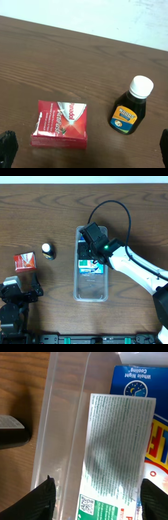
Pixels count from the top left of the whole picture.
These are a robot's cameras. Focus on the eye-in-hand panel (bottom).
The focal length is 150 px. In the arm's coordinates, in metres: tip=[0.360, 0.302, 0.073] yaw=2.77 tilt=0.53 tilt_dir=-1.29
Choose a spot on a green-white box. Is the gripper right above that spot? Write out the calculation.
Green-white box: at (118, 445)
Where the gripper would land: (106, 481)
Gap right in the picture ≈ 0.009 m
Gap up in the picture ≈ 0.027 m
Picture right, in the arm's axes = (cos(yaw), sin(yaw)) = (cos(2.77), sin(2.77)) = (-0.932, 0.363)
Picture up, in the arm's axes = (-sin(yaw), cos(yaw)) = (-0.363, -0.932)
Move = gap right × picture right + gap up × picture up = 0.009 × (-0.932, 0.363) + 0.027 × (-0.363, -0.932) = (-0.018, -0.022) m
New position = tip + move = (0.360, 0.302) + (-0.018, -0.022) = (0.342, 0.280) m
Length of the move = √((-0.018)² + (-0.022)²) = 0.028 m
Lined up (within 0.02 m)? 0.028 ≥ 0.02, so no
